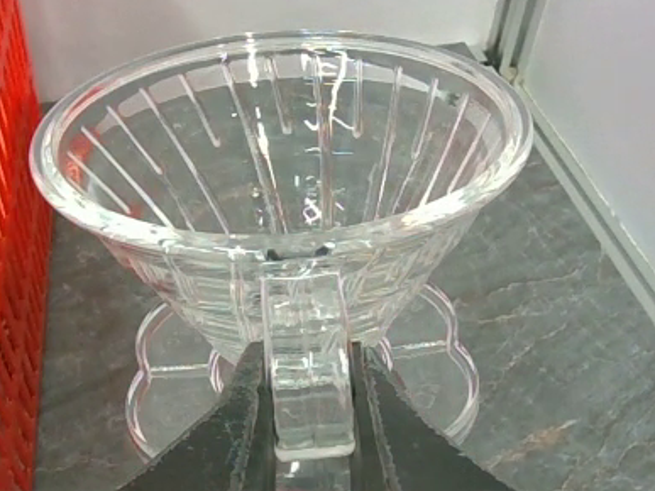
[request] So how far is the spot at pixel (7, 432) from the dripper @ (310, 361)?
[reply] 10.1 inches.
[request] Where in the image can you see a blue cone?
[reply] Not in the image.
